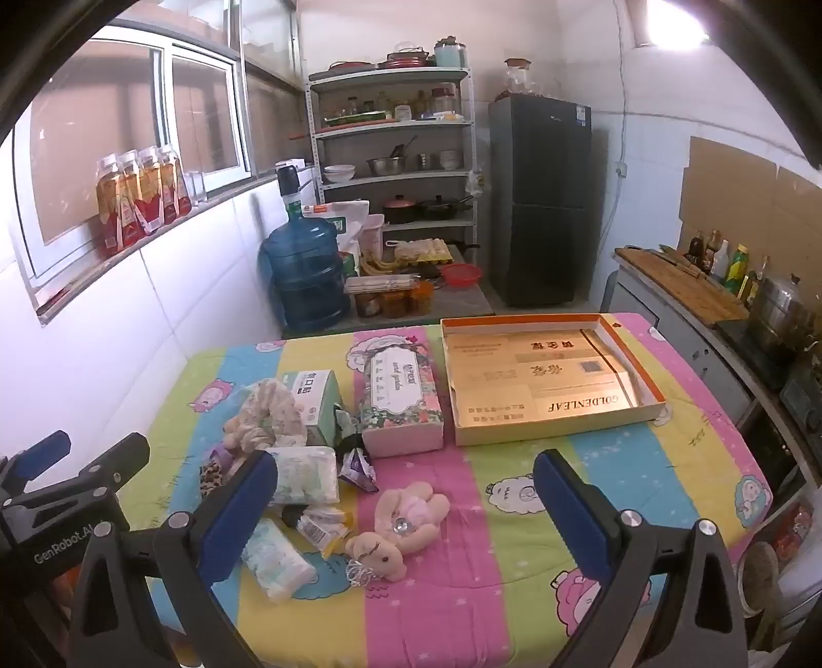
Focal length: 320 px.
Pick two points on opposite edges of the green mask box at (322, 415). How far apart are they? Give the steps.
Real span ≈ 9.6 cm
Endpoints: (306, 371), (334, 446)
Apparent span = √((334 - 306)² + (446 - 371)²) = 80 px
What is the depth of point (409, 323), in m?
1.136
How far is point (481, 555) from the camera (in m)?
0.249
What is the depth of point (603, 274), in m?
1.897
